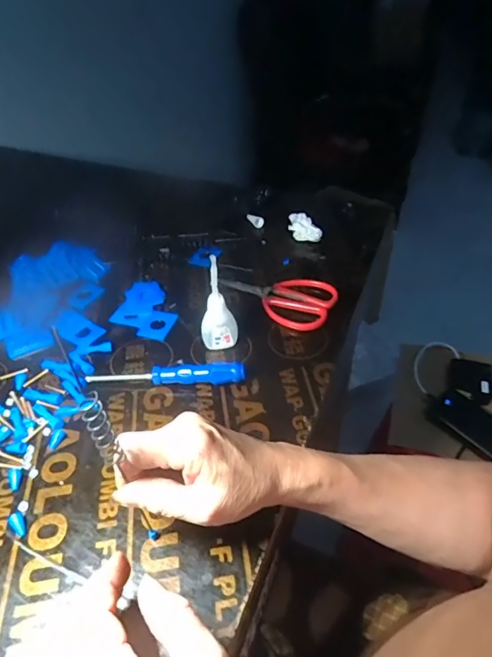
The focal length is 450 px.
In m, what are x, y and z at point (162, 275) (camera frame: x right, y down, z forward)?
(-0.104, -0.066, 0.569)

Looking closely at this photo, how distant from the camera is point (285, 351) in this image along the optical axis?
1.515 feet

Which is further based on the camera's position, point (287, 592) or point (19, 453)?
point (287, 592)

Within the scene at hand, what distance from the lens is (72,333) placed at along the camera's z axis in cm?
49.8

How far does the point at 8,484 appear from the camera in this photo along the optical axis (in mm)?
365

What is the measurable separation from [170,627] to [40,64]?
0.933 meters

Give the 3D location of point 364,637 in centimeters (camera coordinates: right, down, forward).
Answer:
(11.8, 30.6, 43.4)

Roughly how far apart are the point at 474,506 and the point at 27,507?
0.344 m

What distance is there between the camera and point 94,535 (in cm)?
33.3

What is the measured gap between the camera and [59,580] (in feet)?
1.016

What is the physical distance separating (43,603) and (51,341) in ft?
0.861

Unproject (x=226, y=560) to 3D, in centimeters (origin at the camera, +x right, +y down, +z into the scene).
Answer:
(-1.3, 16.4, 31.3)

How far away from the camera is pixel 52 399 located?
0.424 metres

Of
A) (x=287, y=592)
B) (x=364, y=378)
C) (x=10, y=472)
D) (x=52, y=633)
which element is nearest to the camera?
(x=52, y=633)

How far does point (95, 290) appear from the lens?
0.551 meters

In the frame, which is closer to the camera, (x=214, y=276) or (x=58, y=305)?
(x=214, y=276)

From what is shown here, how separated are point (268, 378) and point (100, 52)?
0.652 m

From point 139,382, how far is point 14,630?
0.685ft

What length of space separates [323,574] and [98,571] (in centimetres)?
28.4

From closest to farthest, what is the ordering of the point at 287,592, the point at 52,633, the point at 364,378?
the point at 52,633
the point at 287,592
the point at 364,378

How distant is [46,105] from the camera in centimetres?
88.8

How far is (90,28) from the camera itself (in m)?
0.740
